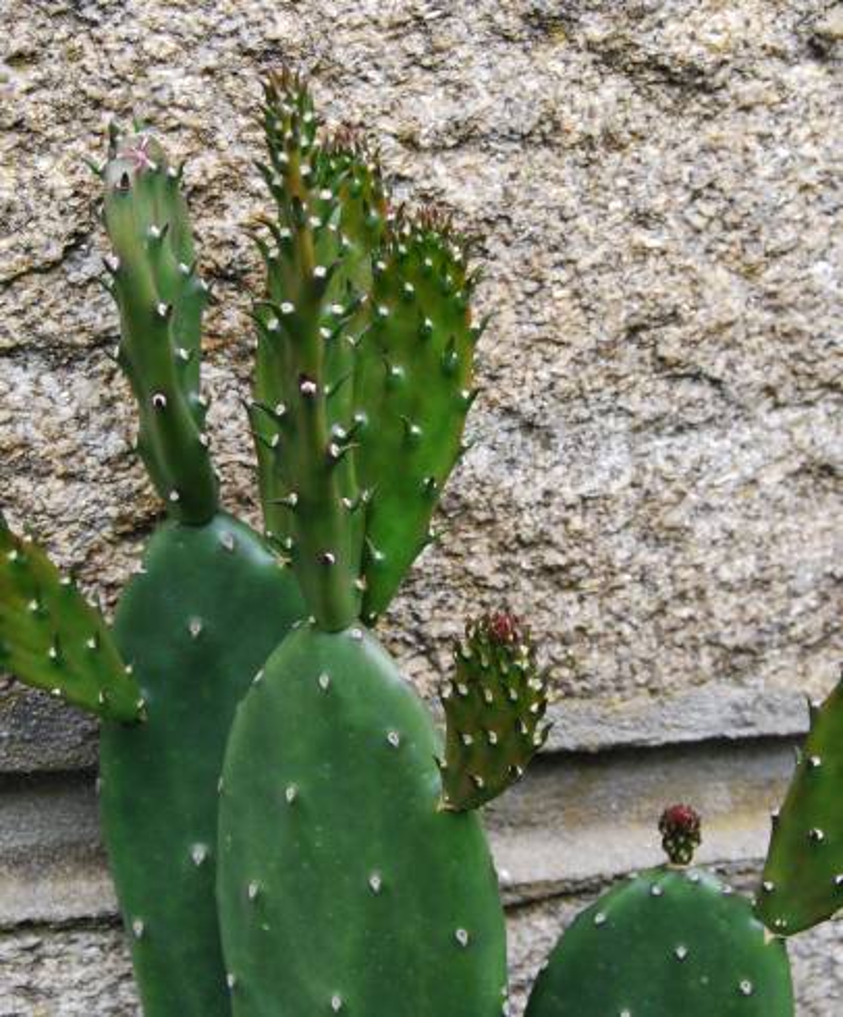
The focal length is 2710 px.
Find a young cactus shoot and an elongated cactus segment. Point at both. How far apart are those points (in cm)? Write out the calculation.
Young cactus shoot: at (493, 712), depth ≈ 74.1 cm
Elongated cactus segment: at (356, 364), depth ≈ 77.7 cm
Difference in the image plane ≈ 10.5 cm
Depth difference = 77.7 - 74.1 = 3.6 cm
Total distance = √(difference in the image plane² + depth difference²) = √(10.5² + 3.6²) = 11.1 cm
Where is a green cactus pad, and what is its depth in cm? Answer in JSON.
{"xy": [410, 395], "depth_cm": 78.6}
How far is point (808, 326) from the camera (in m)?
0.92
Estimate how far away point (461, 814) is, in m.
0.78
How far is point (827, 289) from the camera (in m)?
0.92
